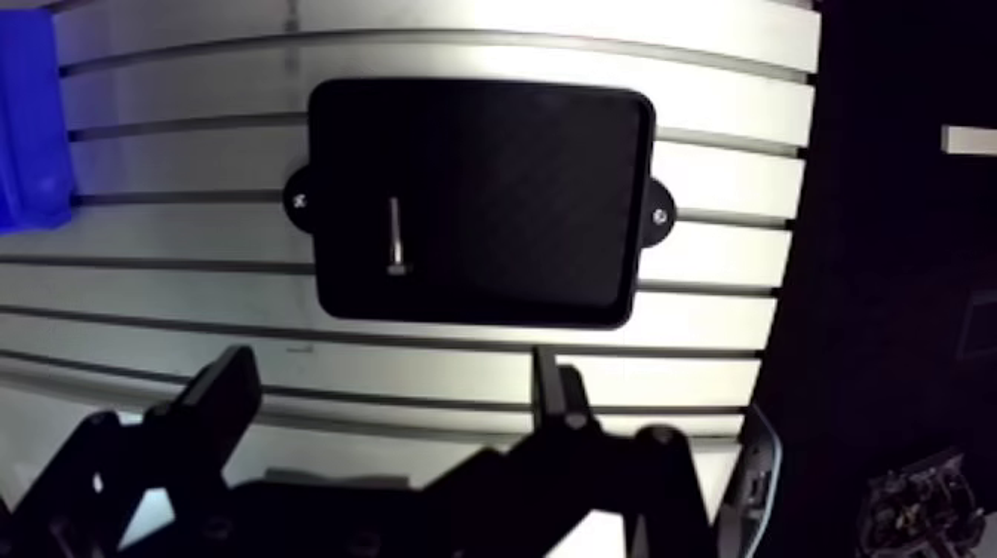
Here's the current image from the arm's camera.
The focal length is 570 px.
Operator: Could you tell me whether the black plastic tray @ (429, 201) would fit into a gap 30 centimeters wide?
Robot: yes
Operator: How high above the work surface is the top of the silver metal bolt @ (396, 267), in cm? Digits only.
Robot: 2
